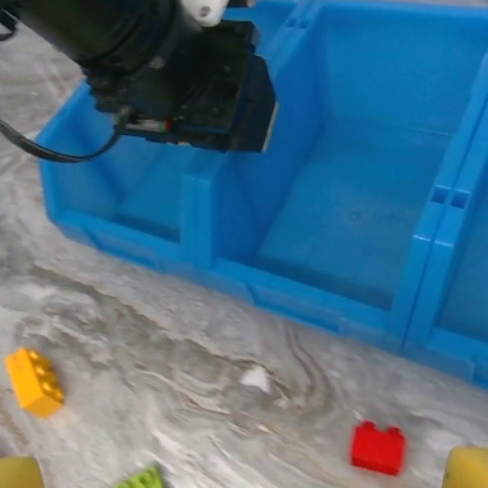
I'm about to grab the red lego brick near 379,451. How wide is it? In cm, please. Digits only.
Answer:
3.1
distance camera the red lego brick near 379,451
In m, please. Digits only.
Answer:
0.296
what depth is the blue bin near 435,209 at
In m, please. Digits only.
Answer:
0.268
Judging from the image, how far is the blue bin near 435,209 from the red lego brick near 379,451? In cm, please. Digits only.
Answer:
14.5
